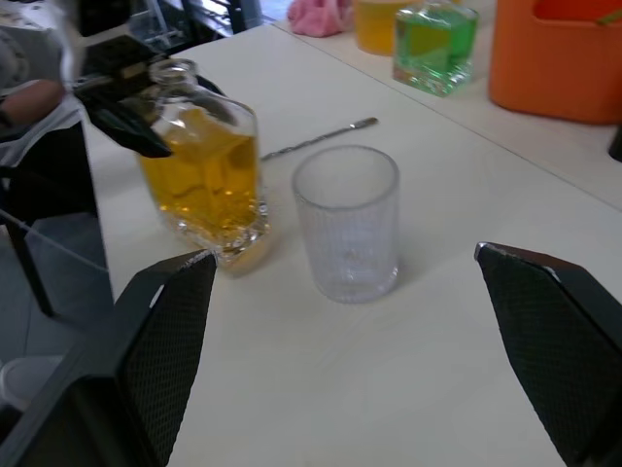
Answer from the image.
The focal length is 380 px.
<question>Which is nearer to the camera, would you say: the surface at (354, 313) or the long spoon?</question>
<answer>the surface at (354, 313)</answer>
